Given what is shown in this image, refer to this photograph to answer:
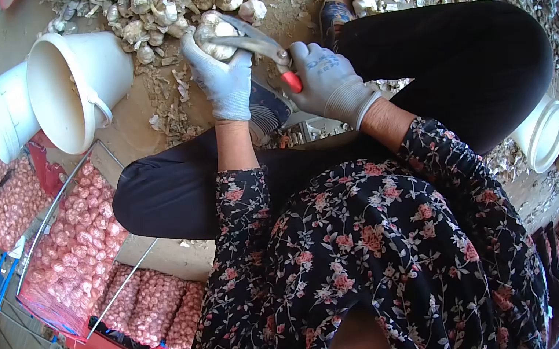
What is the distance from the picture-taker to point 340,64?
26.5cm

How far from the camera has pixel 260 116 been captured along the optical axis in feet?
1.646

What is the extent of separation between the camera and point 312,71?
0.261 meters

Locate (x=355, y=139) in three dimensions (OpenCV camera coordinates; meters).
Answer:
(0.147, -0.067, 0.416)

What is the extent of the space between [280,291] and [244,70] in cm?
26.8

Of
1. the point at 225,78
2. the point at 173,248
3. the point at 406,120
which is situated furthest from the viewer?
the point at 173,248

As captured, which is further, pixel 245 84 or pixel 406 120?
pixel 245 84

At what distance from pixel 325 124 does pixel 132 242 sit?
1.425 m

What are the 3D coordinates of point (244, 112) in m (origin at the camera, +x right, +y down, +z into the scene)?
(-0.049, -0.086, 0.304)

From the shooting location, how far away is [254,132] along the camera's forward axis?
507mm

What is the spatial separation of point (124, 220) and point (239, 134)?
286mm

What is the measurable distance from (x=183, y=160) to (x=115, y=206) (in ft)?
0.559

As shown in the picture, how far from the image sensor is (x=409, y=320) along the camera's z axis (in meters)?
0.125

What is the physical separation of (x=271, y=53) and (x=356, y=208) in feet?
0.725

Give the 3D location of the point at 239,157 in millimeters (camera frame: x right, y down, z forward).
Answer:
(-56, -24, 313)

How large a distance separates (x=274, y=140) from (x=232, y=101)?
0.343 meters

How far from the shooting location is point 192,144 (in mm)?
428

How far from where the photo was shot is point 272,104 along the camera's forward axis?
1.694ft

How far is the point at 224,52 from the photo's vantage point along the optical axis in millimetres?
255

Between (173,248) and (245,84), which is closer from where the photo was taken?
(245,84)

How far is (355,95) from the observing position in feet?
0.836

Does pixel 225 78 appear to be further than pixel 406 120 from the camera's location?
Yes

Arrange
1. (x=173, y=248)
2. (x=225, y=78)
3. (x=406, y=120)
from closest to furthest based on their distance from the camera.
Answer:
(x=406, y=120)
(x=225, y=78)
(x=173, y=248)
